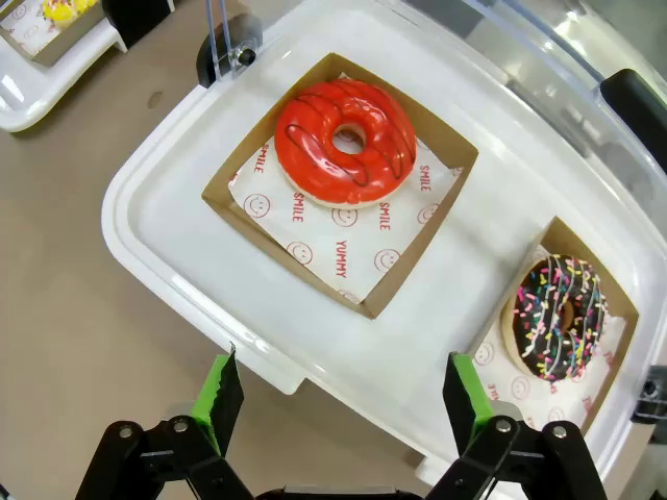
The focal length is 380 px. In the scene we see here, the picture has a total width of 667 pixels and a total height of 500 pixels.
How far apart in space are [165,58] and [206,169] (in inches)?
4.84

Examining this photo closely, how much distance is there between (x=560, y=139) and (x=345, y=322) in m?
0.245

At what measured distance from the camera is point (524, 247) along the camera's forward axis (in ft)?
0.879

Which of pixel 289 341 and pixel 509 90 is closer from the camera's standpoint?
pixel 289 341

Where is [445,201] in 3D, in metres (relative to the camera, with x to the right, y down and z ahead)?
(0.074, -0.039, 0.243)

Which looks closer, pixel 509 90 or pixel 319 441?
pixel 319 441

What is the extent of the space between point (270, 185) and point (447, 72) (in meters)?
0.181

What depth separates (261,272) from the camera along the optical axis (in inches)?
9.41

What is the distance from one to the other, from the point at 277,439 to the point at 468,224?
20.2 centimetres

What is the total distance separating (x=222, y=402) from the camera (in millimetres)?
110

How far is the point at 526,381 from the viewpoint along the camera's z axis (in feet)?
0.824

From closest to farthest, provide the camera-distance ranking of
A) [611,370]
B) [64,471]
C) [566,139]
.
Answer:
[64,471]
[611,370]
[566,139]

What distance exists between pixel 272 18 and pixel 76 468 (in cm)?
38.1

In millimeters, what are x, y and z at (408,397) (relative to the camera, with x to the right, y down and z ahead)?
(50, 92, 239)

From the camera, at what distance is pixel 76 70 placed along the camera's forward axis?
22.7 cm

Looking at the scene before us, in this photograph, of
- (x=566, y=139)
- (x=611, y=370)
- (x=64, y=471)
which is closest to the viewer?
(x=64, y=471)

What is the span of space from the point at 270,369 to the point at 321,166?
4.95 inches

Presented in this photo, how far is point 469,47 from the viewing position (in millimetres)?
278

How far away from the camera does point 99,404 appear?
0.718 feet

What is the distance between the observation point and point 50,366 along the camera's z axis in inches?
8.53

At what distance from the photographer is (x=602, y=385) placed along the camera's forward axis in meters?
0.241

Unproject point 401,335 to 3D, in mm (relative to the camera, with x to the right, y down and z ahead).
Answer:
(45, 51, 246)

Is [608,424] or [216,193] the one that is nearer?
[216,193]
